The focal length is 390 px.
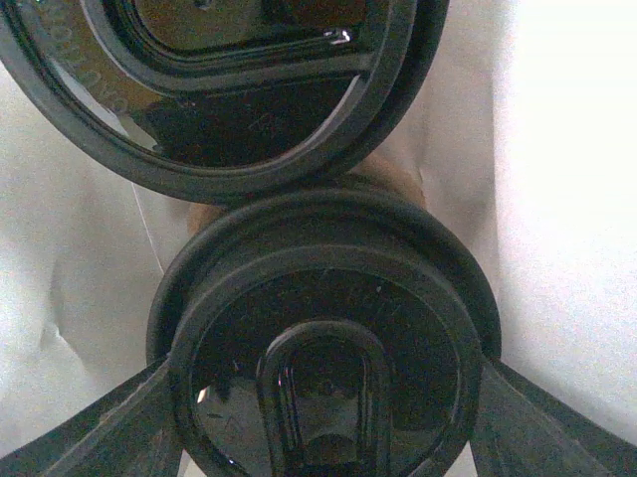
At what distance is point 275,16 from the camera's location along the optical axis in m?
0.082

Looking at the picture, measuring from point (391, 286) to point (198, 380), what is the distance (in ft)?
0.159

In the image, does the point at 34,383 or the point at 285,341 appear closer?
the point at 285,341

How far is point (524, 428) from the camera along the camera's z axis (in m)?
0.071

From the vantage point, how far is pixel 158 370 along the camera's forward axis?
0.280 ft

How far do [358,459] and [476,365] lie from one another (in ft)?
0.118

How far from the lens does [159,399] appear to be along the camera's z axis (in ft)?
0.275

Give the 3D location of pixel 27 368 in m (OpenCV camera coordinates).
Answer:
(-0.112, 0.050, 0.150)

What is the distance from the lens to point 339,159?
0.095 meters

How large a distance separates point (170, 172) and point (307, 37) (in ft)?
0.145

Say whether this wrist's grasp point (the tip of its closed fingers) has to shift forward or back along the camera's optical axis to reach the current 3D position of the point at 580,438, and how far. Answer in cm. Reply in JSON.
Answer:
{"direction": "back", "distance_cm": 3.7}

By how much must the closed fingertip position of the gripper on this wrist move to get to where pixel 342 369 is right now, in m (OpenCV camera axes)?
(0.004, -0.004, -0.007)

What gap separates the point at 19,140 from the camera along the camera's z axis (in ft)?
0.442

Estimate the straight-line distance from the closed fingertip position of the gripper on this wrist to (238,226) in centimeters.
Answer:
4.2

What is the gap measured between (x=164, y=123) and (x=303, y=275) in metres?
0.048

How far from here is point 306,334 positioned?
0.084 meters

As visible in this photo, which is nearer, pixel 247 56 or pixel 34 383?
pixel 247 56

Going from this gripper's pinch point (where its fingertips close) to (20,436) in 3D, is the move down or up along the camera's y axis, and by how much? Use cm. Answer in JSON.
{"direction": "down", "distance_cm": 4.5}

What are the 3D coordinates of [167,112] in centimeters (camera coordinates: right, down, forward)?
(-3.4, -2.9, 9.0)

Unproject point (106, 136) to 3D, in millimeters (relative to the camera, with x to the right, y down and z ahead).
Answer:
(-49, -24, 91)

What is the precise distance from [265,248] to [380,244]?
0.025m

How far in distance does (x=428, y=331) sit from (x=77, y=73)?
9.8 cm

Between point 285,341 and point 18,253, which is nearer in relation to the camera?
point 285,341

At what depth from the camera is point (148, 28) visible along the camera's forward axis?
8.3cm

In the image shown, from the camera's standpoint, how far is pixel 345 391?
89mm
